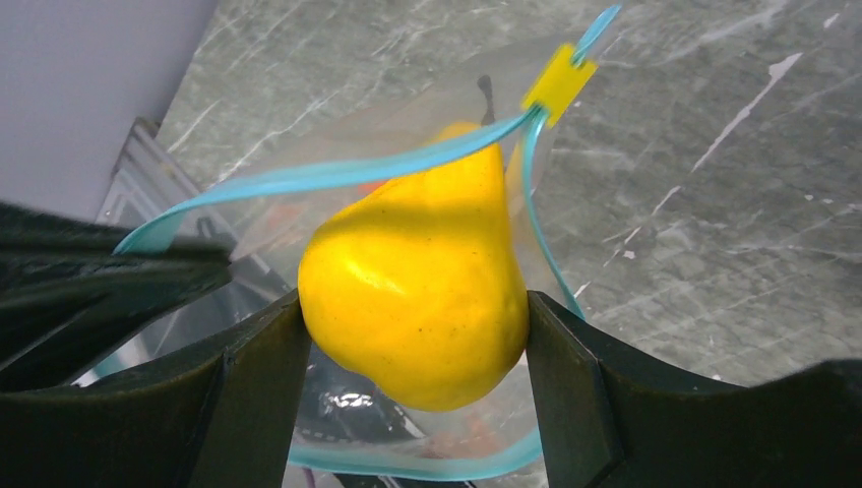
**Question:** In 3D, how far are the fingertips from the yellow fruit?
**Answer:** ~0.036 m.

